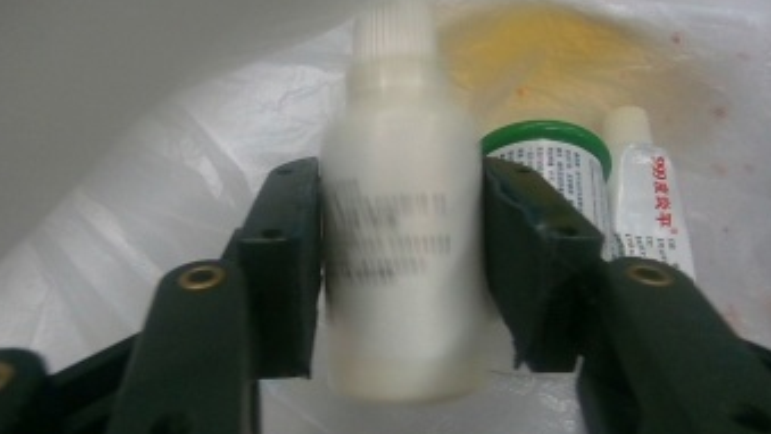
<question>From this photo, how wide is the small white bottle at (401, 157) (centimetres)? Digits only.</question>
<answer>3.1</answer>
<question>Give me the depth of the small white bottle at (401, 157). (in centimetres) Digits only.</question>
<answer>9.1</answer>
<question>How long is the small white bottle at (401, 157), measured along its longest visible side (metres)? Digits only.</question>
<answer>0.084</answer>
